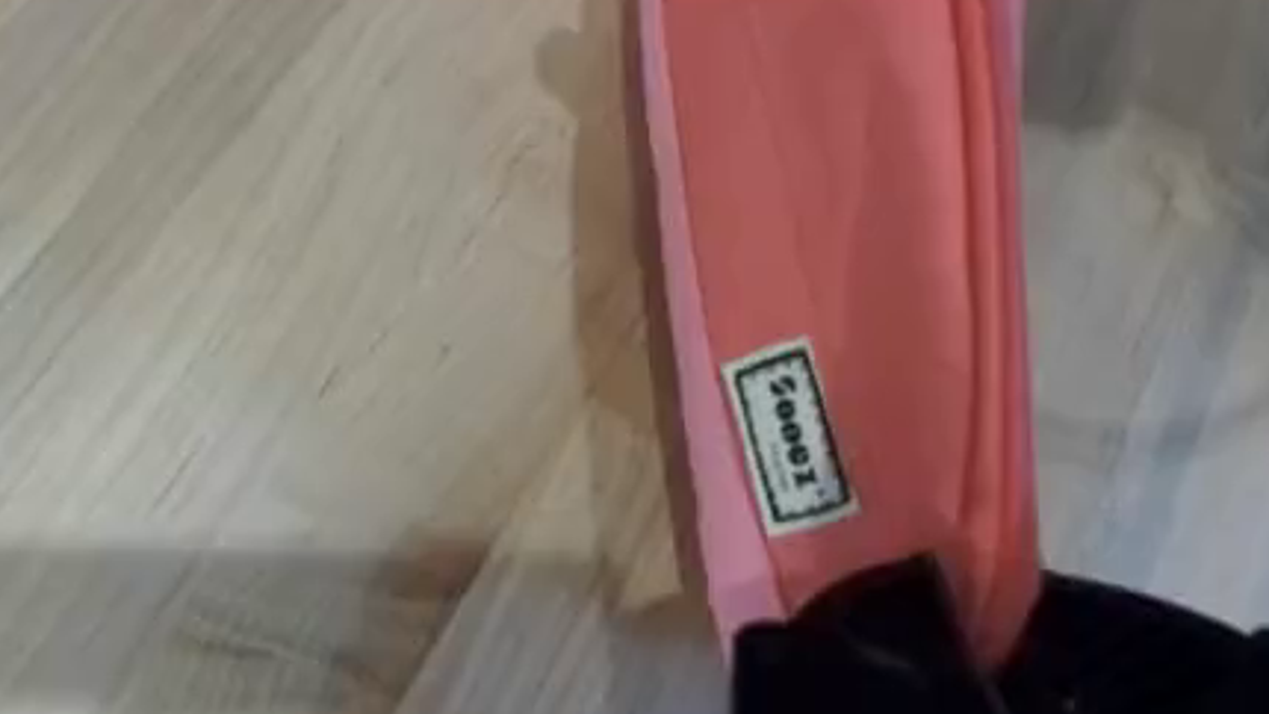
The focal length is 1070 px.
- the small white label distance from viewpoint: 17.3 centimetres.
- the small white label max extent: 3.0 centimetres.
